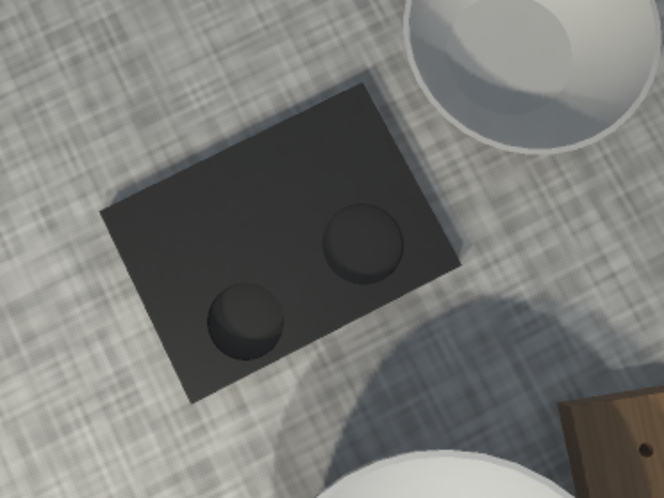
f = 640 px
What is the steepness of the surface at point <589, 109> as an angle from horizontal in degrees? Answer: 49°
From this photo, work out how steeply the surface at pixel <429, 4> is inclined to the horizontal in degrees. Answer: 51°
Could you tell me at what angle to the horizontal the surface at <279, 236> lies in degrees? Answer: 0°
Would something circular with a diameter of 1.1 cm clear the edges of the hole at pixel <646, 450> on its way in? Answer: No
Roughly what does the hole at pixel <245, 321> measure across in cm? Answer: 4.1 cm
